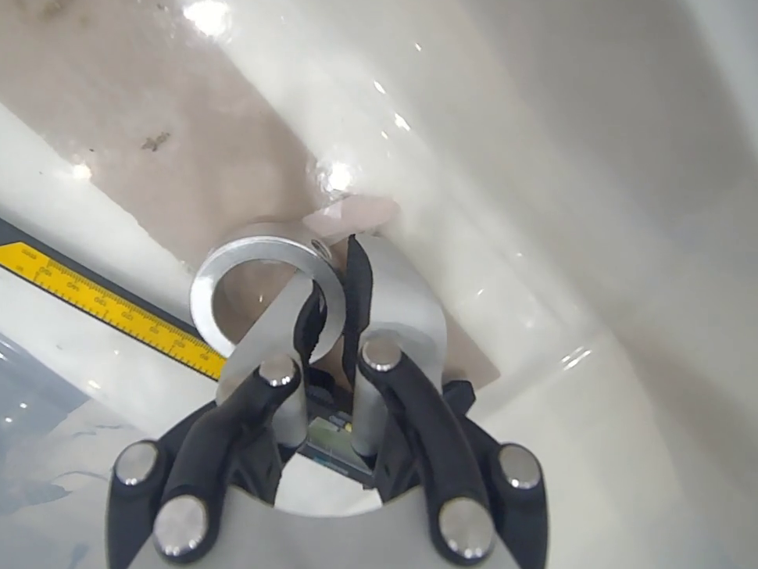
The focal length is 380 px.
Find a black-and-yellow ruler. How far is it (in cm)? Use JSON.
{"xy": [59, 279], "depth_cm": 11.9}
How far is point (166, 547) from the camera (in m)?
0.053
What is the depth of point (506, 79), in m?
0.096
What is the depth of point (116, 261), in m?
0.121
